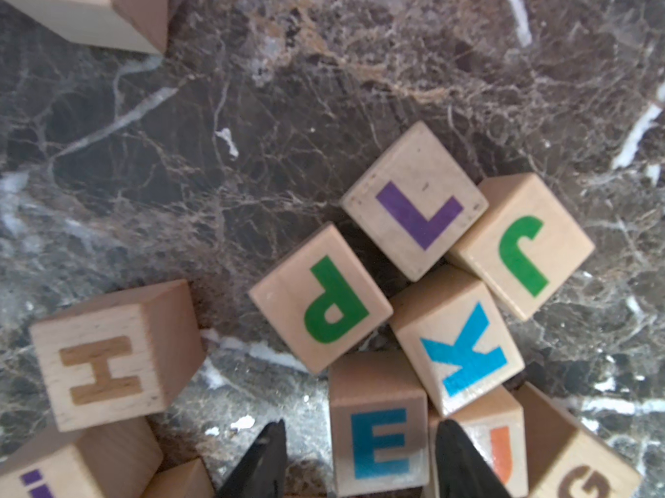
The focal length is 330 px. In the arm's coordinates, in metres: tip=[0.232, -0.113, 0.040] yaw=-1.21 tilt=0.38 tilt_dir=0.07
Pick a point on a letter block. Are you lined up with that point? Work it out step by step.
Letter block: at (414, 202)
Going straight down, the gripper lands at: (355, 433)
Error right in the picture ≈ 0.016 m
Error up in the picture ≈ 0.063 m
Picture right, in the arm's axes = (cos(yaw), sin(yaw)) = (cos(-1.21), sin(-1.21)) = (0.353, -0.936)
Picture up, in the arm's axes = (-sin(yaw), cos(yaw)) = (0.936, 0.353)
Move = error right × picture right + error up × picture up = 0.016 × (0.353, -0.936) + 0.063 × (0.936, 0.353) = (0.065, 0.007) m
New position = tip + move = (0.232, -0.113) + (0.065, 0.007) = (0.297, -0.106) m
Length of the move = √(0.065² + 0.007²) = 0.065 m
Lined up (within 0.02 m)? 0.065 ≥ 0.02, so no
